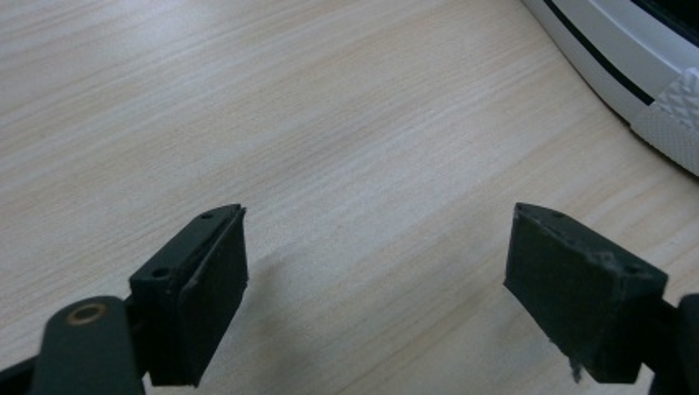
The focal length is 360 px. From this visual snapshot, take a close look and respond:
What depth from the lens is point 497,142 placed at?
0.443 feet

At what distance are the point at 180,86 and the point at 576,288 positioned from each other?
0.15 metres

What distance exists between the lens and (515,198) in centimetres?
12.5

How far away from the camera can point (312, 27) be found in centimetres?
15.8

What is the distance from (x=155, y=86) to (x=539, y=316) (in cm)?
15.3

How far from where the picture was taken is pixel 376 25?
0.16 m

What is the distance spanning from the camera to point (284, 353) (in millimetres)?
103

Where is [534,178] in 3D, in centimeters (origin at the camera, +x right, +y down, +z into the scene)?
(6.7, -0.7, 12.9)

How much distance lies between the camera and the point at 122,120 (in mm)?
135

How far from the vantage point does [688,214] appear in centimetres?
12.4

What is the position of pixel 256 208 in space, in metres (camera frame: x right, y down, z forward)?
(-0.032, 0.004, 0.121)

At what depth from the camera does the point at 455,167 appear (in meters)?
0.13

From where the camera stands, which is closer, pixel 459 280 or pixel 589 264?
pixel 589 264

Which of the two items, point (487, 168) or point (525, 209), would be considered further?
point (487, 168)

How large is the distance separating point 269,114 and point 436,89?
67 millimetres

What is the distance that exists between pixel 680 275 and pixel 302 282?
0.12 metres

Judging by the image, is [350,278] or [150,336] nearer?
[150,336]
